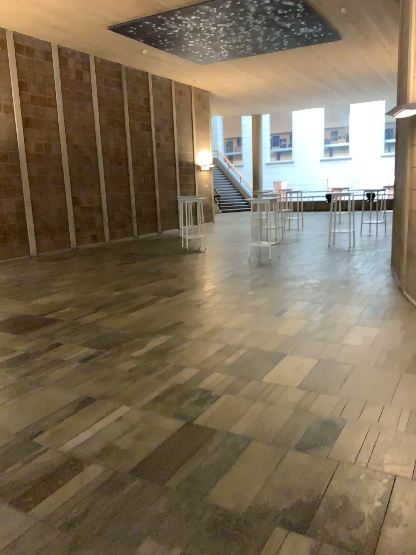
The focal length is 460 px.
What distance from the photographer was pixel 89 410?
123 inches

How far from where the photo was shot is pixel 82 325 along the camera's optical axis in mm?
4922

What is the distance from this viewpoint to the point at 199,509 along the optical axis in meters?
2.14

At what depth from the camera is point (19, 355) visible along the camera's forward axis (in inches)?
163

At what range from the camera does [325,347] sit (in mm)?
4160

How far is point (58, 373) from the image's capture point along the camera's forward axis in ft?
12.3

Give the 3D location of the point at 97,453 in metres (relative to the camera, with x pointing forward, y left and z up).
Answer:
(2.62, 0.63, -1.01)

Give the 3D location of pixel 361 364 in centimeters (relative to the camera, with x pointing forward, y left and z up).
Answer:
(374, -124, -72)

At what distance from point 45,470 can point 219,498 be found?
97cm

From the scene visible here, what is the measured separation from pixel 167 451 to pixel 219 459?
12.2 inches

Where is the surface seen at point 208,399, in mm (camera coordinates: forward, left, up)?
(3250, 6, -869)

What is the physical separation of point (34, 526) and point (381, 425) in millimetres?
2001

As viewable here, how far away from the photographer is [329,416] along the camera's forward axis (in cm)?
295

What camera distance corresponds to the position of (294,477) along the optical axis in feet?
7.74

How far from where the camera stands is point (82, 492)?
229 centimetres

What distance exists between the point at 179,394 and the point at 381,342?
1996mm

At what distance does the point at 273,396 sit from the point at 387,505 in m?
1.19
